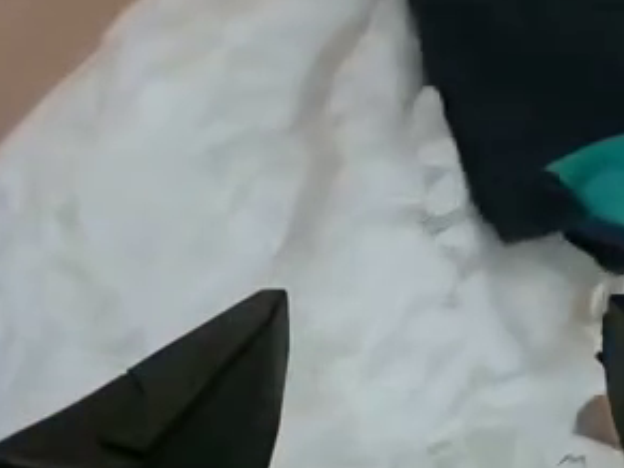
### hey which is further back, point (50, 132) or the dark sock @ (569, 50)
point (50, 132)

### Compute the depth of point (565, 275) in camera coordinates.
approx. 25.2 cm

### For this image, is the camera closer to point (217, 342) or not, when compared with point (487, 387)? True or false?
true

